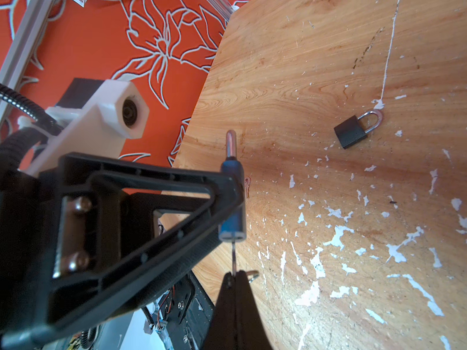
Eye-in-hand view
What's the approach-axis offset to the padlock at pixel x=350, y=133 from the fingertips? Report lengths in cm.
Approx. 17.3 cm
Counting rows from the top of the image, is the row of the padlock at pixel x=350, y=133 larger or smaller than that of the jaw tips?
Smaller
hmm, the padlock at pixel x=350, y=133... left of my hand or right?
Right
